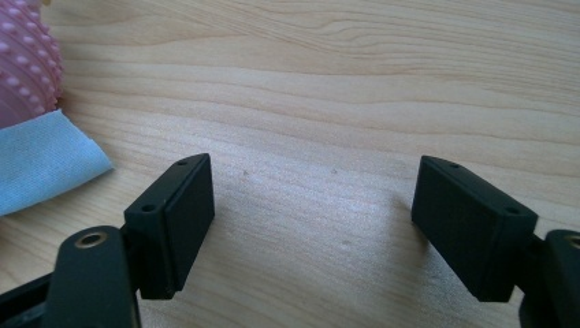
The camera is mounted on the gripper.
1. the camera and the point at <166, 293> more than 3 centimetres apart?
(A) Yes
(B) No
A
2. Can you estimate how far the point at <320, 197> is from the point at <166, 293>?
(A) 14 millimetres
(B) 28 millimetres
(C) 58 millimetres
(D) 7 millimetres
C
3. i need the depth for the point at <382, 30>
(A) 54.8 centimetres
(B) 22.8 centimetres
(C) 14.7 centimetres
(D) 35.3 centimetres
C
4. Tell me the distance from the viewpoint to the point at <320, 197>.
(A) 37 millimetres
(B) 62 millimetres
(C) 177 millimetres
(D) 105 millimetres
D
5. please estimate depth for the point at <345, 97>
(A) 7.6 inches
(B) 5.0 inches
B
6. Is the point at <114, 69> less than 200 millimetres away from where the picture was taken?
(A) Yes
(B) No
A
